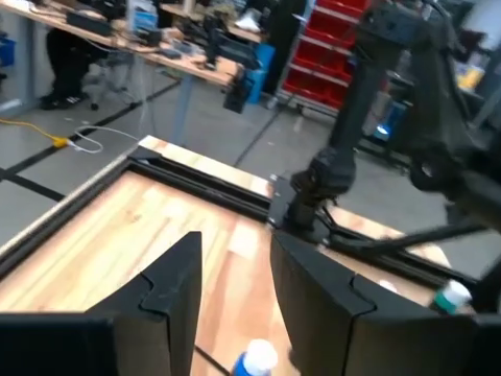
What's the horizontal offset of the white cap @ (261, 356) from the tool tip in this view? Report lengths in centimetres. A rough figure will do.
4 cm right
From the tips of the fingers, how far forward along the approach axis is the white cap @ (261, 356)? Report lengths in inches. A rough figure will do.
About 6 in
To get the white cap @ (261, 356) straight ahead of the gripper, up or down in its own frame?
Down
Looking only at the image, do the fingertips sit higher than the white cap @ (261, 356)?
Yes
